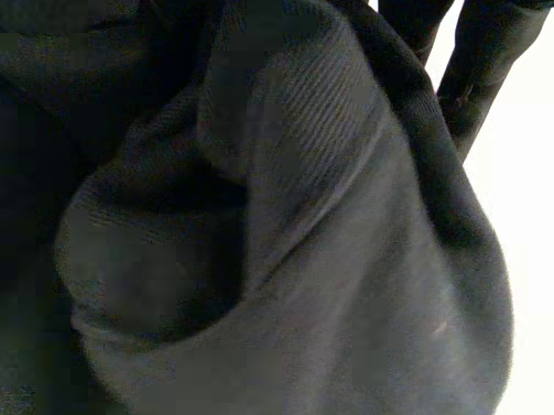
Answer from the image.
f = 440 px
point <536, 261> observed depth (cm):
52.3
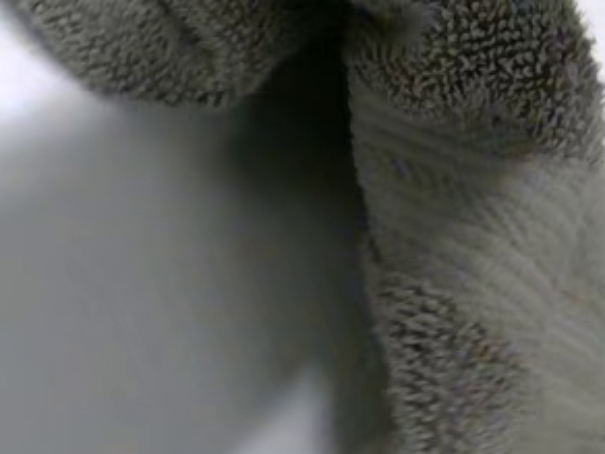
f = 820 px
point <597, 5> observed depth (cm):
42.2
